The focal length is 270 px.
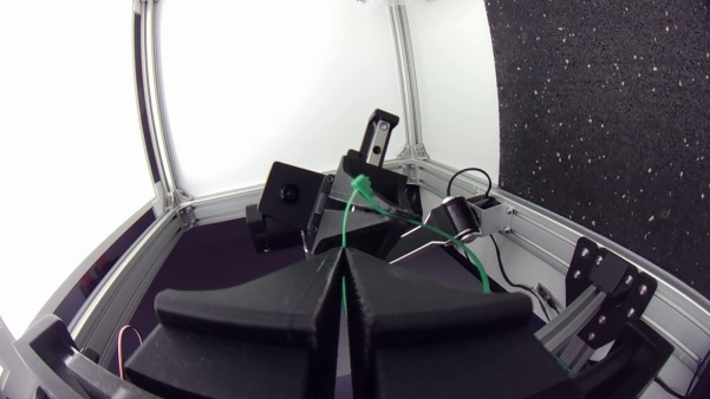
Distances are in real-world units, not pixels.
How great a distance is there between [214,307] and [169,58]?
832mm

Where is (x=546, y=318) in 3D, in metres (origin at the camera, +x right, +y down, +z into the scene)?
(0.376, 0.240, 0.391)

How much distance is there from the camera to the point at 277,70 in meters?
0.66

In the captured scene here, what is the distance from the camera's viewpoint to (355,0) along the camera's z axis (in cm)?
63.9

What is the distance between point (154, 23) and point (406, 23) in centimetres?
76.6

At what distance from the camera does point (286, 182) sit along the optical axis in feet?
0.68

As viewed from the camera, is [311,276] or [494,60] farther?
[494,60]

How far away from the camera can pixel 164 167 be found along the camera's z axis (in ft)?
2.02

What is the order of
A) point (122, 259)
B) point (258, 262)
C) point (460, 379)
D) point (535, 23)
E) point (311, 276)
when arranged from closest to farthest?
point (460, 379) < point (311, 276) < point (535, 23) < point (122, 259) < point (258, 262)

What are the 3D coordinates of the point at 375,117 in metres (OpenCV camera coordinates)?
(0.016, -0.064, 0.202)

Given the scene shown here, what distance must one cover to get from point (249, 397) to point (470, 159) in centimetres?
63.3

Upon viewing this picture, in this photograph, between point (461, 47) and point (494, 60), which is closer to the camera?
point (494, 60)

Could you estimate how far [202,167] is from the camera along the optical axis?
0.69 meters

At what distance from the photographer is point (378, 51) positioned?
71.0 cm

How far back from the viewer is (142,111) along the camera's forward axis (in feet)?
1.74

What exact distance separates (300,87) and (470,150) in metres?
0.48

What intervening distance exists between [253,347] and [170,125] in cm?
80.6

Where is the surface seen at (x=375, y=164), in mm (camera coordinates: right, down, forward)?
(15, -26, 199)

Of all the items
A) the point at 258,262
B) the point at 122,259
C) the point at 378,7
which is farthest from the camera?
the point at 258,262

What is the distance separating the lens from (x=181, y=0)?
497 millimetres

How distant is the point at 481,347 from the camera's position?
0.04m

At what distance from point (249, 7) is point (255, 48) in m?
0.14

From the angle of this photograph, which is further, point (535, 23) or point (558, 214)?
point (558, 214)
